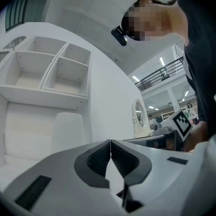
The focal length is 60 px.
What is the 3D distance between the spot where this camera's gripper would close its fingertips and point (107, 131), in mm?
595

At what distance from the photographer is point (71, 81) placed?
56.9 cm

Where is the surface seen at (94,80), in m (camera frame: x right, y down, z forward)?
(-0.181, -0.357, 0.786)

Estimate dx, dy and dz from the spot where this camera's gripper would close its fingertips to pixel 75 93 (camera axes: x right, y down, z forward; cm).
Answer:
(-19.7, -13.2, 22.0)

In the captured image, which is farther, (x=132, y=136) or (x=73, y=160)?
(x=132, y=136)

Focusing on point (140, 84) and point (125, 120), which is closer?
point (125, 120)

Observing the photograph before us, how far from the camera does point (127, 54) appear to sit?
12.757 feet

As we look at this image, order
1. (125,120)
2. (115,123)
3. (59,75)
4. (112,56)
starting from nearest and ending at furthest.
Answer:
(59,75) < (115,123) < (125,120) < (112,56)

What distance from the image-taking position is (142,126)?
3.953ft

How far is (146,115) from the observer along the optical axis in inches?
55.97

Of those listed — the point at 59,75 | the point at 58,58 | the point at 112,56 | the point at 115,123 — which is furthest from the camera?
the point at 112,56

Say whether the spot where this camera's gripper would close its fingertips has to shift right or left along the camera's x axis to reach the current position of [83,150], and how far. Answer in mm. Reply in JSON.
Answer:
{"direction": "left", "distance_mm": 41}

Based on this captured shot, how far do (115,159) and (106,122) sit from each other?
622 millimetres

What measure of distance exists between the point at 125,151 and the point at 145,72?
5898 millimetres

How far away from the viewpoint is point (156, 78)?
10.611 feet

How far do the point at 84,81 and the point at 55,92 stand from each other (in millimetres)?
275

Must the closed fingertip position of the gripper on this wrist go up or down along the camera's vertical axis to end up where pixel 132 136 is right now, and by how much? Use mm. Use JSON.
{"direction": "down", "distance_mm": 402}

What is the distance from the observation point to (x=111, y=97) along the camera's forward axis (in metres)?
0.89

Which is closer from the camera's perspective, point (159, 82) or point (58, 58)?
point (58, 58)

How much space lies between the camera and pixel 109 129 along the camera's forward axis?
27.50 inches

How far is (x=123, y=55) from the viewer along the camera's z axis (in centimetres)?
396.7

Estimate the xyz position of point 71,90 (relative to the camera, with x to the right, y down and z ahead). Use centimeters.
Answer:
(-35.0, -17.2, 55.2)

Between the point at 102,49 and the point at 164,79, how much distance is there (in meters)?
4.56

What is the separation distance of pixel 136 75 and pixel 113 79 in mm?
4667

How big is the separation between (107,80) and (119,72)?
631 millimetres

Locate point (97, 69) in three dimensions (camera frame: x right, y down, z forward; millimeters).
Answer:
(-160, -614, 912)

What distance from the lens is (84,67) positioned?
18.13 inches
